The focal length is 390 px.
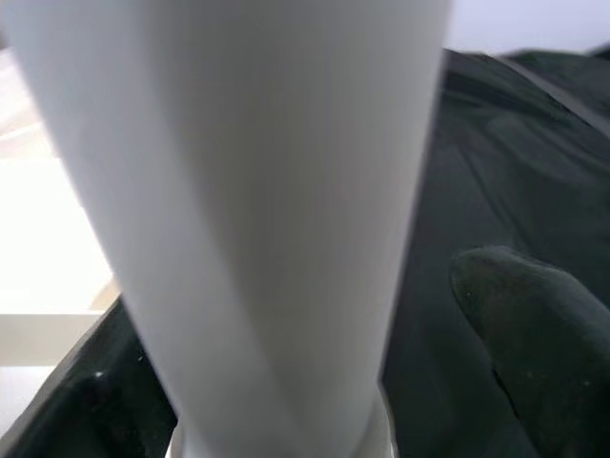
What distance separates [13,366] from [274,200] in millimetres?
161

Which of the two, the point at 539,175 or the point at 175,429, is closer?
the point at 175,429

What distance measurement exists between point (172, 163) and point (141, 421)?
0.050 m

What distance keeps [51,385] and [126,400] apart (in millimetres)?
11

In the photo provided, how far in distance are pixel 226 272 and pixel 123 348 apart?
2.1 cm

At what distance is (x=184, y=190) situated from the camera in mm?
79

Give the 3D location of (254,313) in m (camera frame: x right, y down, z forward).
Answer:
(-0.008, 0.015, 0.063)

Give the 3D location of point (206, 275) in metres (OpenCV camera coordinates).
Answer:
(-0.016, 0.008, 0.062)

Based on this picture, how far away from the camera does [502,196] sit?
0.275 meters

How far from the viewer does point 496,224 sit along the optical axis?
0.245 m

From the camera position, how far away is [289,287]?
6.3 centimetres

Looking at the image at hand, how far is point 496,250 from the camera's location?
0.090 meters

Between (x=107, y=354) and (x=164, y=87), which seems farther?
(x=164, y=87)

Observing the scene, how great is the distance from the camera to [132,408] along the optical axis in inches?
2.43

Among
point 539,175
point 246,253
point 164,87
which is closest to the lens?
point 246,253

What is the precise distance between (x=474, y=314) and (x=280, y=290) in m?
0.047

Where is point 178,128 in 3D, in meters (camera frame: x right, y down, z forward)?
(-0.027, -0.020, 0.081)

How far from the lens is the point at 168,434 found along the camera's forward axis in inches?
2.65

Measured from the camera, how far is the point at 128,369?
0.061 m

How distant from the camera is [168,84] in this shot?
0.081 m

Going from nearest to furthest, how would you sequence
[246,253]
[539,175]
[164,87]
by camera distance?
1. [246,253]
2. [164,87]
3. [539,175]

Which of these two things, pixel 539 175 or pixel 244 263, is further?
pixel 539 175

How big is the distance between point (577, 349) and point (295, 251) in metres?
0.047
